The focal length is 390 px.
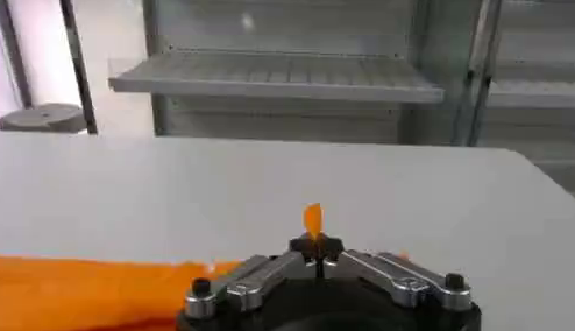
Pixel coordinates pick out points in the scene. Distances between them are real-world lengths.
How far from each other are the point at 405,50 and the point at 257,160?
1033mm

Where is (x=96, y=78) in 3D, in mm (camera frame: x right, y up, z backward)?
(-542, 246, -1114)

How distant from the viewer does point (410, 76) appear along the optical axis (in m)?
1.149

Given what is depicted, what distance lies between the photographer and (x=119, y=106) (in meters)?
1.233

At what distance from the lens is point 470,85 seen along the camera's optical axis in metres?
0.904

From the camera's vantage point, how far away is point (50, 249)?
1.044 feet

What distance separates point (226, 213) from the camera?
0.369 m

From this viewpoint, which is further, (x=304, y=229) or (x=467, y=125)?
(x=467, y=125)

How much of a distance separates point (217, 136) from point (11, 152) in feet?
3.248

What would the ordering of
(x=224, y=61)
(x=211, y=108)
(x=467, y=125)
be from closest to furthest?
(x=467, y=125), (x=224, y=61), (x=211, y=108)

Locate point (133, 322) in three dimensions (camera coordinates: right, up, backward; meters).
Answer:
(-0.097, -0.098, -0.247)

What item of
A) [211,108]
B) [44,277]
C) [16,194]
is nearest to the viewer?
[44,277]

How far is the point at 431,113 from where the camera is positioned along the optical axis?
1157mm

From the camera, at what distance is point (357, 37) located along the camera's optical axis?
1.311 meters

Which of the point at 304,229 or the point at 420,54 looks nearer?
the point at 304,229

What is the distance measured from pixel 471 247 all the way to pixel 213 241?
22.0 centimetres

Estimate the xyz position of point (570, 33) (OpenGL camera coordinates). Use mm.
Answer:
(953, 444, -1234)

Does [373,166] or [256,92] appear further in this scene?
[256,92]

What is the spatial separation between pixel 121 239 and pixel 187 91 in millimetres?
783

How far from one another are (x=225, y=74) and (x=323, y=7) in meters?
0.429

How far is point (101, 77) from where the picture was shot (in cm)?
114.0

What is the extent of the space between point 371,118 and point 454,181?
99.3cm

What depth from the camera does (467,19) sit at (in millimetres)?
901
